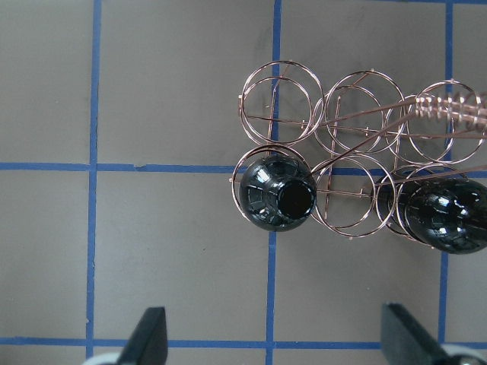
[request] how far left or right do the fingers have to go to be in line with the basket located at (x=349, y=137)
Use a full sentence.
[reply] The sideways correction needed to align the end effector with the basket located at (x=349, y=137) is 12.8 cm right.
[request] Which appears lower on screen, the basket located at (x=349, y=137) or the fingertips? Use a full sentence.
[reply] In the photo, the fingertips appear lower than the basket located at (x=349, y=137).
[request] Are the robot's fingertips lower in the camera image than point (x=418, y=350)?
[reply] No.
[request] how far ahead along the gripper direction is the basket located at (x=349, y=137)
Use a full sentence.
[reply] The forward distance from the fingertips along the tool axis to the basket located at (x=349, y=137) is 32.4 cm.
